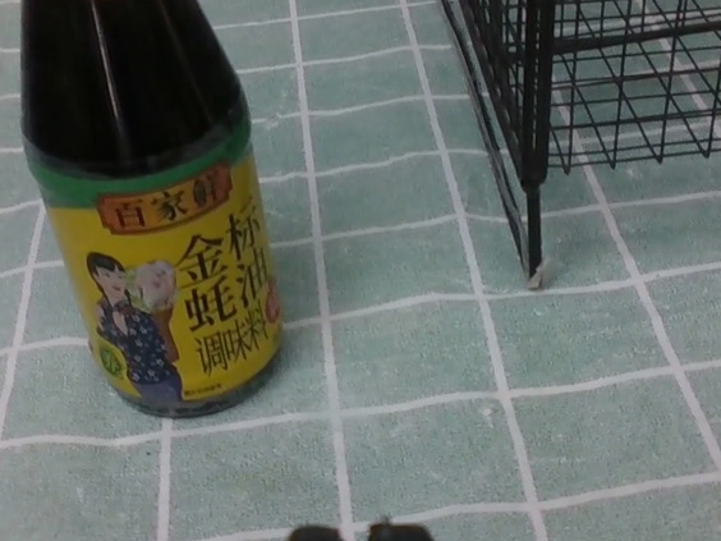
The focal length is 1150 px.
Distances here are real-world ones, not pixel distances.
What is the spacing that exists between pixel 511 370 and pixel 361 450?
0.05 metres

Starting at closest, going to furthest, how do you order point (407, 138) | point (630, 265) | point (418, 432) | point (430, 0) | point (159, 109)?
1. point (159, 109)
2. point (418, 432)
3. point (630, 265)
4. point (407, 138)
5. point (430, 0)

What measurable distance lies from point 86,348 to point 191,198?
93mm

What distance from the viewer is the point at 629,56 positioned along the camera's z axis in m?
0.45

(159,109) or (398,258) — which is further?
(398,258)

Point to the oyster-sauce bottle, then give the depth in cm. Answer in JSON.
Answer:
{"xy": [155, 180], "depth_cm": 26.7}

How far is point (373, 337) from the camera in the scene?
34.1cm

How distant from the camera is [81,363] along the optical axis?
340 millimetres

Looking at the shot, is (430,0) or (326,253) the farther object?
(430,0)

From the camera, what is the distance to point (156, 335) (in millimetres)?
296

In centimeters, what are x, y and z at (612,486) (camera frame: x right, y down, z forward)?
(6.4, 5.5, 29.2)

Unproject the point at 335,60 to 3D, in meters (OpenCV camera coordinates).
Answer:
(-0.010, -0.085, 0.471)

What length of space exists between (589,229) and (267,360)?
0.385 ft

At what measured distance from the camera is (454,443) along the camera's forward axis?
0.31 meters

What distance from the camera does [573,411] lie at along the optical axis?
12.29 inches

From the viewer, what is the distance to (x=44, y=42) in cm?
25.4

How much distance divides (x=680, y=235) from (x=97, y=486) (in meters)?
0.19

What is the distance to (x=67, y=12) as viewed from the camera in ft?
0.81
